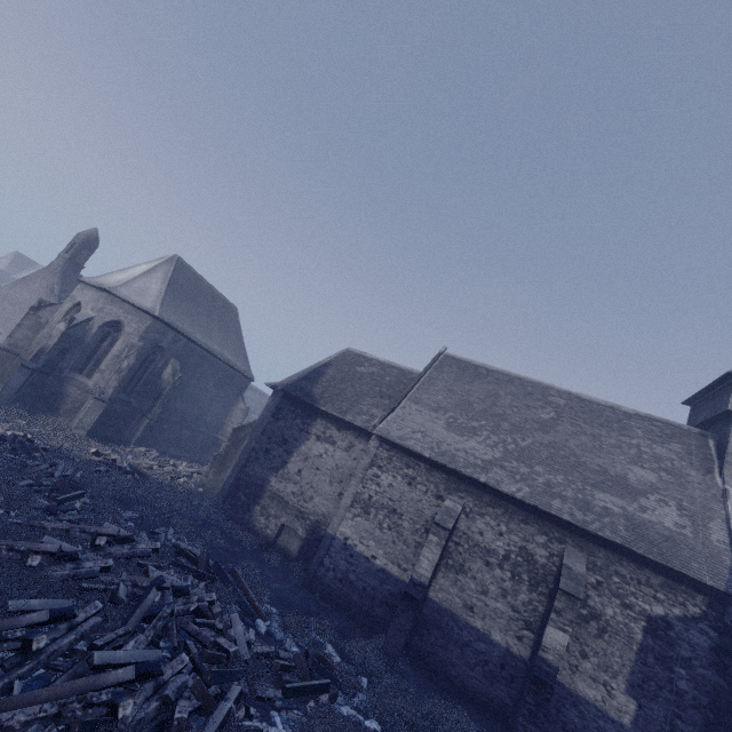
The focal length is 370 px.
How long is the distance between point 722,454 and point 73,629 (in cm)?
2119

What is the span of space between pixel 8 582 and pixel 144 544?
3647 millimetres

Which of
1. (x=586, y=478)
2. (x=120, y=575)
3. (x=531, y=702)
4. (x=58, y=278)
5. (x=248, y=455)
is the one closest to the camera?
(x=120, y=575)

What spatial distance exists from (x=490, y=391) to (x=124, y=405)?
2080cm

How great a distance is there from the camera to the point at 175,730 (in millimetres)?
5680

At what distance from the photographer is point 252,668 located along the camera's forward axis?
8336 mm

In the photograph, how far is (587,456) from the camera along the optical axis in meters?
15.3

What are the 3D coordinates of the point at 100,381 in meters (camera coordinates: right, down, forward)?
(-14.76, 0.86, 20.31)

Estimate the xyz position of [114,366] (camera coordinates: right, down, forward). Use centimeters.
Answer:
(-1406, 3, 2050)

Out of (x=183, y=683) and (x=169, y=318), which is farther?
(x=169, y=318)

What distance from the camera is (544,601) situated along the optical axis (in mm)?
12469

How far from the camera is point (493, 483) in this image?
46.3ft

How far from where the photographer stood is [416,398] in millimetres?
18547

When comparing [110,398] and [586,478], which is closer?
[586,478]

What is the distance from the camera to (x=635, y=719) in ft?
35.1

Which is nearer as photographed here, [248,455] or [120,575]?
[120,575]

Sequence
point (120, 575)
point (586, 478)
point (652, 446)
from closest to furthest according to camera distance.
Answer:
point (120, 575)
point (586, 478)
point (652, 446)

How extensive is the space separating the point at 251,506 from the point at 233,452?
4759 mm

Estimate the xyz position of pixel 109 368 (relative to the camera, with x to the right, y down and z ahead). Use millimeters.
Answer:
(-14393, 160, 20516)

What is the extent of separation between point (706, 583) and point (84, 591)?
1657 cm

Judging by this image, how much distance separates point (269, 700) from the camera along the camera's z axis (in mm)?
7875

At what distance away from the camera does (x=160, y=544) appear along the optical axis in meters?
11.6

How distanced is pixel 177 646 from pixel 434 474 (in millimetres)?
10235
